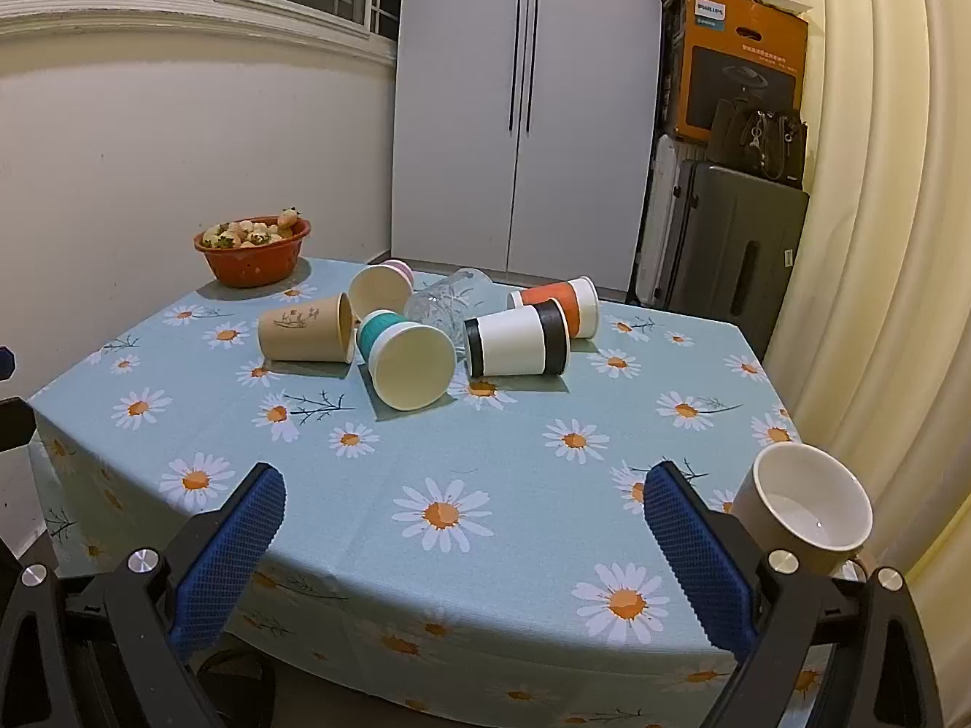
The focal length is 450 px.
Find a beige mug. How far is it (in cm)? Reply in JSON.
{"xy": [800, 500], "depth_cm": 23.2}
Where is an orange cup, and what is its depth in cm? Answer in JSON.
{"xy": [577, 297], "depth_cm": 47.7}
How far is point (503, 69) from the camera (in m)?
1.446
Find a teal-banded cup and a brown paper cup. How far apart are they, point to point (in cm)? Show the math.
Teal-banded cup: at (411, 359), depth ≈ 36.7 cm
Brown paper cup: at (310, 330), depth ≈ 40.7 cm
Gap across the image ≈ 10.5 cm
Depth gap = 40.7 - 36.7 = 4.0 cm
Total distance = sqrt(gap across the image^2 + depth gap^2) = sqrt(10.5^2 + 4.0^2) = 11.2 cm
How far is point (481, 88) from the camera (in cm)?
150.0
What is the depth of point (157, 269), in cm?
76.8
